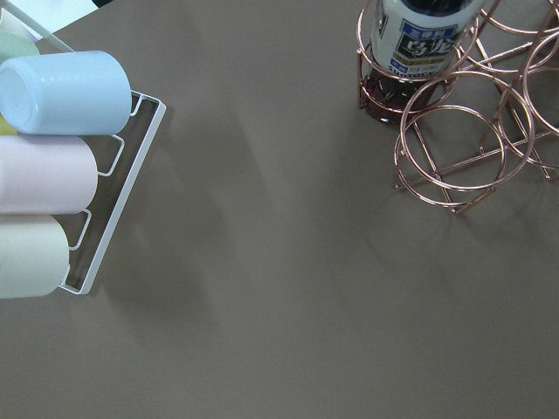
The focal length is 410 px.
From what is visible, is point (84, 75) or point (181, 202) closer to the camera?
point (84, 75)

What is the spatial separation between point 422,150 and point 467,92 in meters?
0.07

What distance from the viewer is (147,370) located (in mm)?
409

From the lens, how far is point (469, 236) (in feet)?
1.23

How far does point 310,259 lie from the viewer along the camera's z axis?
398 millimetres

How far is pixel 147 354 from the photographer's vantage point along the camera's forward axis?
412mm

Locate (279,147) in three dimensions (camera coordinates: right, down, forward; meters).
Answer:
(0.000, -0.068, 0.423)

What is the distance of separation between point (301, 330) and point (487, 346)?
0.17 metres

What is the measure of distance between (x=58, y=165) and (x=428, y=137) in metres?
0.34

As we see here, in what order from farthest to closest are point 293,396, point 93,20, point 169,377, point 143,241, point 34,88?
point 93,20
point 143,241
point 169,377
point 293,396
point 34,88

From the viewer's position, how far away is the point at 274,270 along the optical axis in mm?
402

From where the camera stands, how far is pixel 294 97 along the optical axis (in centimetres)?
43.0

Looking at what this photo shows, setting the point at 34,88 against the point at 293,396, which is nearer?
the point at 34,88

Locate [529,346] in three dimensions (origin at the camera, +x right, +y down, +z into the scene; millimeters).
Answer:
(216, 116, 350)

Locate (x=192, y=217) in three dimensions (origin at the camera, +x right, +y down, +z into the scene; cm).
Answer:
(-9.2, 0.6, 42.8)

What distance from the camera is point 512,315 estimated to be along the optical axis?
357 millimetres

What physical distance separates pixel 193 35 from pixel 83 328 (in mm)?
346

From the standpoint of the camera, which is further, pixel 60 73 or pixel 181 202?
pixel 181 202

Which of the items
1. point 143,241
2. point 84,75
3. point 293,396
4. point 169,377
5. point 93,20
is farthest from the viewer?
point 93,20

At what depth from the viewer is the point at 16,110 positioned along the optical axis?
315 mm

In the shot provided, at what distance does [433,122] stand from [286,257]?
0.643ft

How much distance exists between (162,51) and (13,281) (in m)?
0.29

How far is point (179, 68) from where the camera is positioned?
462 millimetres
